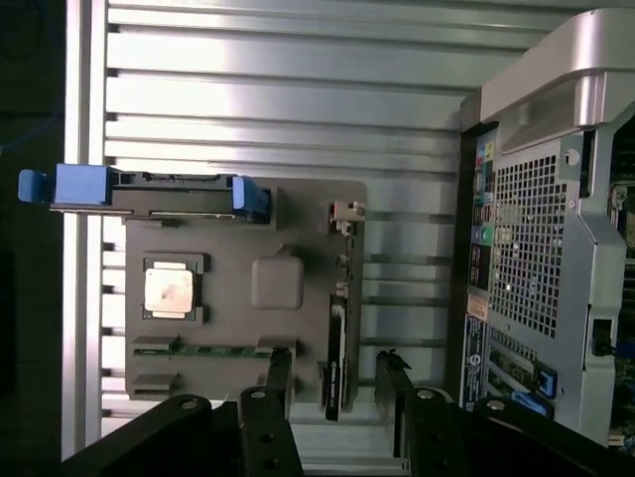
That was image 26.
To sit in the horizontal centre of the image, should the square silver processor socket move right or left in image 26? right
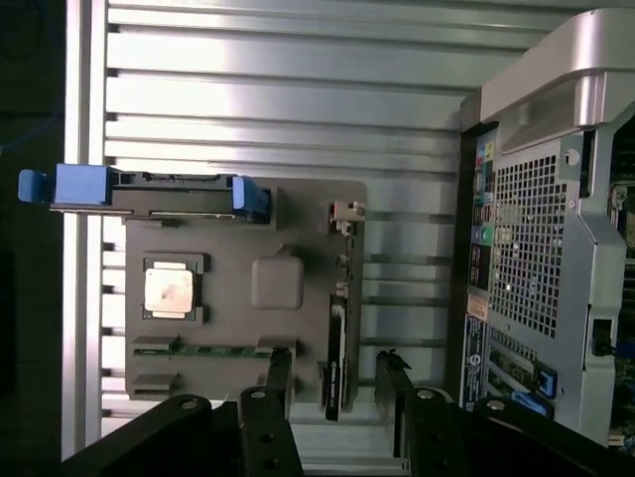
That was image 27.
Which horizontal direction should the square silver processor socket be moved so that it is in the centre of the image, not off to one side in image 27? right
